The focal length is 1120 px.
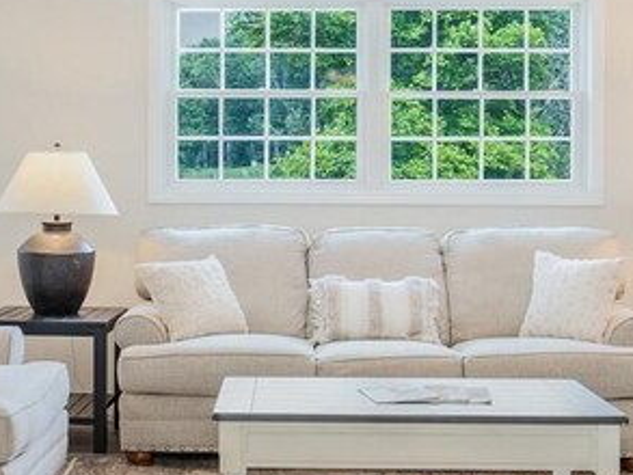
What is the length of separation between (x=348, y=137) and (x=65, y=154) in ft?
4.76

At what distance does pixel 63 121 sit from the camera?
5702mm

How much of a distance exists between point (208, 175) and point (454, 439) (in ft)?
9.43

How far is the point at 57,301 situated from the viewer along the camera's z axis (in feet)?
16.7

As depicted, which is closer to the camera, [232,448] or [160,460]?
[232,448]

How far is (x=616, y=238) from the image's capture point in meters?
5.56

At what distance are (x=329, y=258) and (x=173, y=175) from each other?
1.01 metres

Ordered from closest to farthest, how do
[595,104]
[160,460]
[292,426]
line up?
[292,426] → [160,460] → [595,104]

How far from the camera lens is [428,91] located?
5.76 m

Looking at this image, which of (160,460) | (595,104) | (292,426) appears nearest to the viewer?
(292,426)

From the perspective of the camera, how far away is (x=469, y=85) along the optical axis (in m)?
5.78

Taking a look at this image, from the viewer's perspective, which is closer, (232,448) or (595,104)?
(232,448)

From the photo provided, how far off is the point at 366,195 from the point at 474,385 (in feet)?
7.03

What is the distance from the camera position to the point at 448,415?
3.23 m

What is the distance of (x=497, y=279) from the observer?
5.17m

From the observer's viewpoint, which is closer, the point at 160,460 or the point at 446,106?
the point at 160,460

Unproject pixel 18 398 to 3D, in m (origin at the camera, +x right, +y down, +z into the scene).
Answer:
(-0.96, 0.52, 3.64)

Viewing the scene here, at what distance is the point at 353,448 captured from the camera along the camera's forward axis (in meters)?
3.25

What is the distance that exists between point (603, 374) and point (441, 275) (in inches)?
40.0

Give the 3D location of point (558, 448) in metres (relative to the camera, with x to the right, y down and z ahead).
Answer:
(0.71, 0.61, 3.27)

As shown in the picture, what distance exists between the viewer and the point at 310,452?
326 cm

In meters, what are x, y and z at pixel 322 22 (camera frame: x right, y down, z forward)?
(0.03, -1.11, 5.79)

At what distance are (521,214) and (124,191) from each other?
2012 mm
